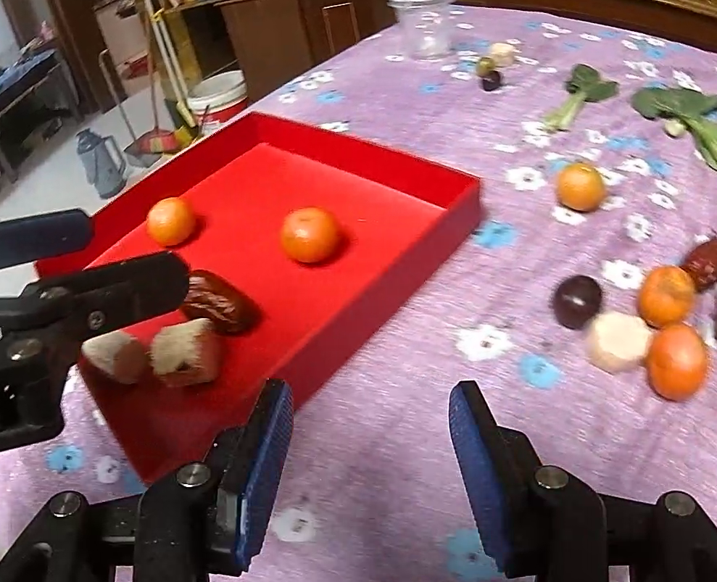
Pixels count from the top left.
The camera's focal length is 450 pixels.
farther object (the red tray located at 448,218 | the surface at 235,230): surface at 235,230
farther object (the lone orange located at 580,187 | the surface at 528,504): lone orange located at 580,187
farther object (the surface at 340,316 | the surface at 3,431): surface at 340,316
farther object (the surface at 303,213 | the surface at 392,416): surface at 303,213
the surface at 513,354 depth (metres): 0.202
distance the red tray located at 448,218 to the lone orange located at 580,187 (metres): 0.095
